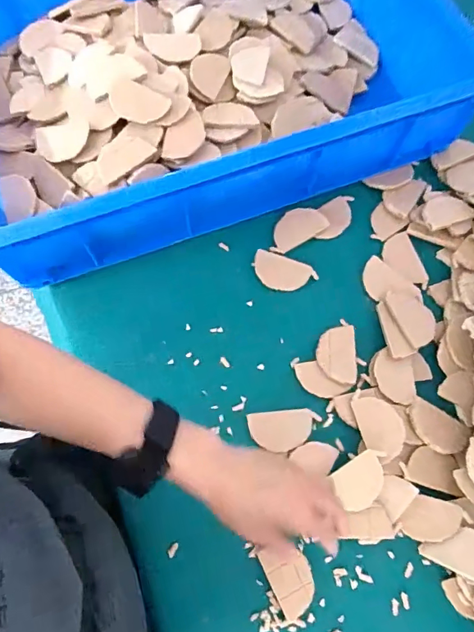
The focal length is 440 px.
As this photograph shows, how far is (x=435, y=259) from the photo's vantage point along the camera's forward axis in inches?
22.15

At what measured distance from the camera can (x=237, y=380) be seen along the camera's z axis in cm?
50.2

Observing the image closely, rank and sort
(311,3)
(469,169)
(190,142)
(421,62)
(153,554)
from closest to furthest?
1. (153,554)
2. (190,142)
3. (469,169)
4. (311,3)
5. (421,62)

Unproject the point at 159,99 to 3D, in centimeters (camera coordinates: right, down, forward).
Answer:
(-8.7, -24.4, 50.6)

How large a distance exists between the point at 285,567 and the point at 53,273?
40.4cm

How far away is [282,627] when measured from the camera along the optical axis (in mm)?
418

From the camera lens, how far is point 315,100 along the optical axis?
1.990 ft

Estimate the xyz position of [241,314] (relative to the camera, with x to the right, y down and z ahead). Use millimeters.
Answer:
(5, -2, 532)

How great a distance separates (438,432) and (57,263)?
17.96 inches

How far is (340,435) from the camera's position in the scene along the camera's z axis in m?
0.48

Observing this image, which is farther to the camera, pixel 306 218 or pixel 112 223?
pixel 306 218

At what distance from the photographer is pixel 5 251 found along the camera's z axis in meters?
0.44

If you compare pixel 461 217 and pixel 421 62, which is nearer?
pixel 461 217

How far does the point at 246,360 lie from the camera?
511 millimetres

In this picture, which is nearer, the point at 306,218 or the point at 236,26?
the point at 306,218

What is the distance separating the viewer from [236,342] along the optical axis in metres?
0.52

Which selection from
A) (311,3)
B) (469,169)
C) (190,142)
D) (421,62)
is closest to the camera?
(190,142)

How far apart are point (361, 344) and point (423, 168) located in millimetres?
268

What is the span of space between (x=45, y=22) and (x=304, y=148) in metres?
0.40

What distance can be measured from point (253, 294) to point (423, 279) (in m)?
0.21

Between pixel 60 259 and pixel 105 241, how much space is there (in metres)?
0.06

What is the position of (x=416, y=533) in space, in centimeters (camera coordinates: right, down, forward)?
(18.0, 21.8, 44.1)

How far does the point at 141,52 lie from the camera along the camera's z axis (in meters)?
0.54
